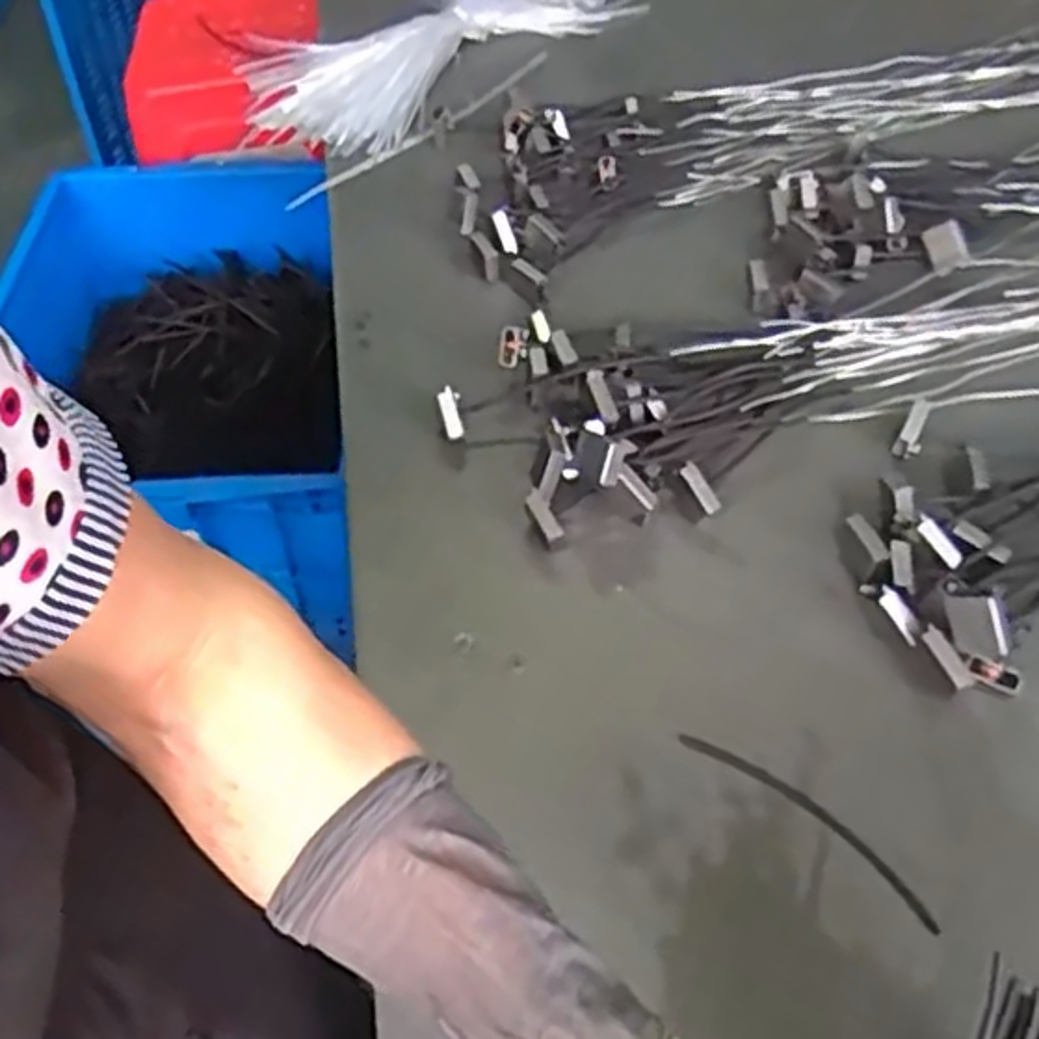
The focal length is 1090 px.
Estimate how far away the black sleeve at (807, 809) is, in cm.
56.5
